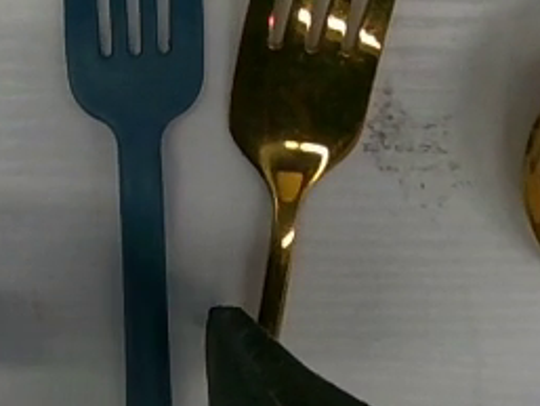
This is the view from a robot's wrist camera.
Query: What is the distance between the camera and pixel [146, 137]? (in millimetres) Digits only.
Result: 137
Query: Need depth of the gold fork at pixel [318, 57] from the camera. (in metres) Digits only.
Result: 0.139
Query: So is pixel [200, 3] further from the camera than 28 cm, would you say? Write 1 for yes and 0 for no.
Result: 0
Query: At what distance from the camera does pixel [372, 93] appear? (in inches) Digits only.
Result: 5.7
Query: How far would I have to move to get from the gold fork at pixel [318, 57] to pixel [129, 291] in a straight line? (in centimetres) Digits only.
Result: 5.1
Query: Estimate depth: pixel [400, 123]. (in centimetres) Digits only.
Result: 14.8
